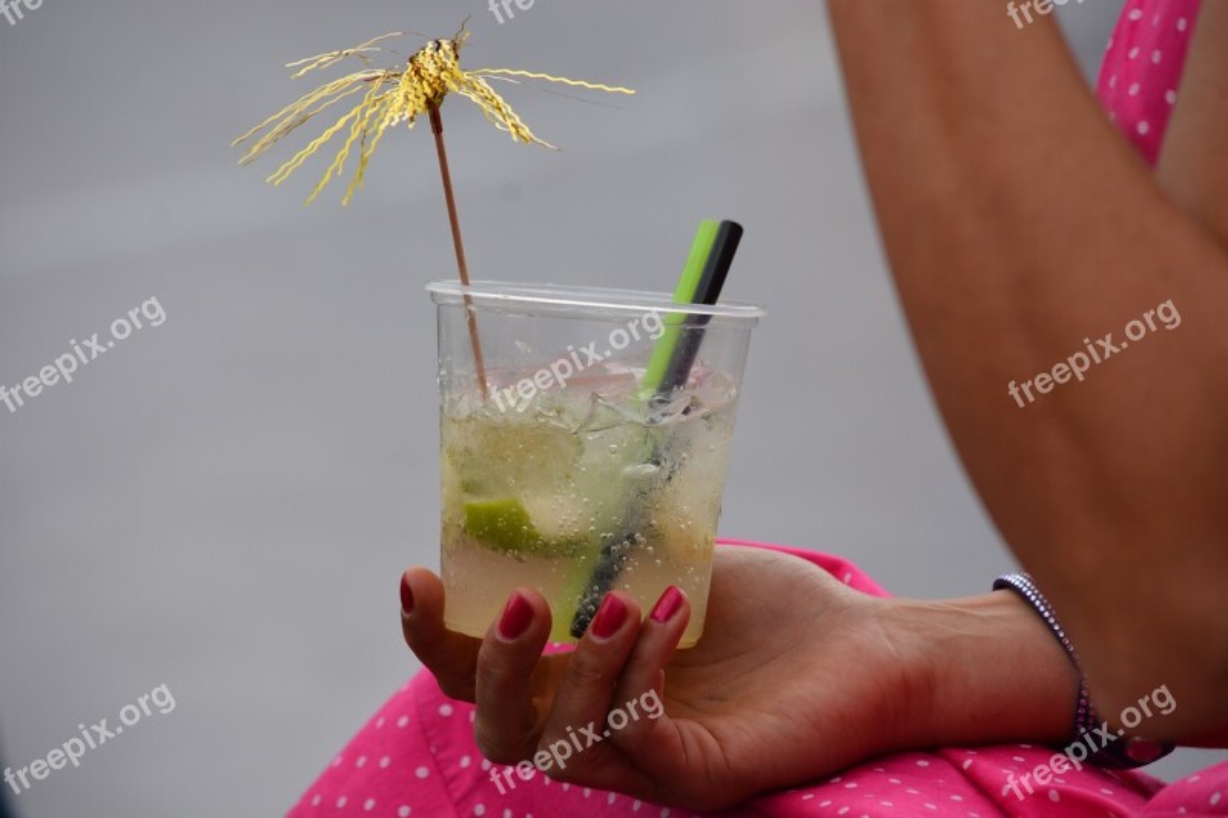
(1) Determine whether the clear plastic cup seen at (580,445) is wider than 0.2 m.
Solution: no
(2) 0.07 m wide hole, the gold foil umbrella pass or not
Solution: no
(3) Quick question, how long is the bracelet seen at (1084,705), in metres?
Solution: about 0.06 m
